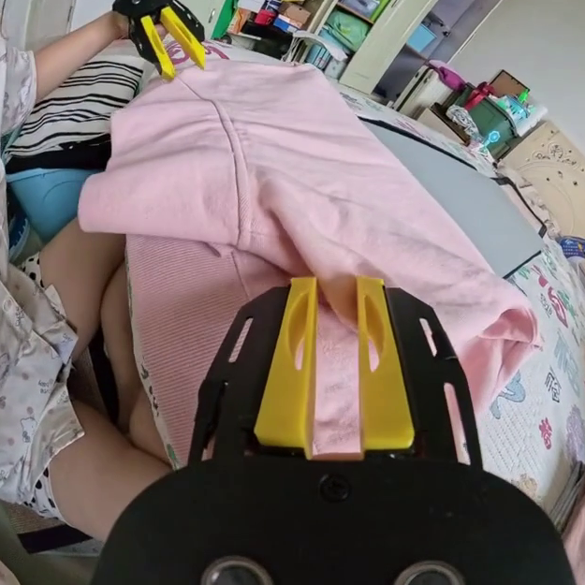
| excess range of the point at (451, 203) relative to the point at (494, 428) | 23.3 cm |
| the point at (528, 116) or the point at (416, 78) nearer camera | the point at (528, 116) |
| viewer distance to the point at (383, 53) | 203.7 cm |
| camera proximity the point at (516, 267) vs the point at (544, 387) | the point at (544, 387) |
